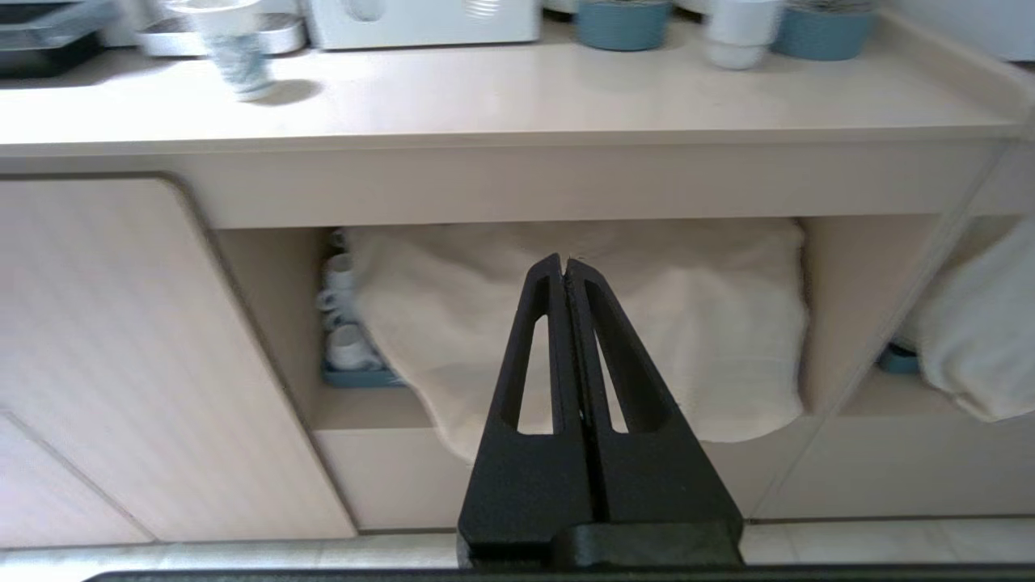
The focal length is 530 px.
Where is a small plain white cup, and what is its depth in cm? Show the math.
Location: (350, 352)
Edges: (334, 330), (360, 369)
Size in the image = sqrt((360 - 334)**2 + (369 - 330)**2) = 47 px
Real size ~ 7.8 cm
Distance from the camera = focal length * real size / size in the image = 530 * 7.8 / 47 = 88.0 cm
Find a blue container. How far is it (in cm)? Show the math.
Location: (619, 25)
Edges: (576, 25), (666, 25)
Size in the image = 666 - 576 = 90 px
Real size ~ 11.1 cm
Distance from the camera = focal length * real size / size in the image = 530 * 11.1 / 90 = 65.4 cm
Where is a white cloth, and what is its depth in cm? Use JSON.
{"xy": [702, 276], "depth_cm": 76.4}
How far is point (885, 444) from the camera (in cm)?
88.1
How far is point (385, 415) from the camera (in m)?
0.83
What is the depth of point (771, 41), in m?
0.64
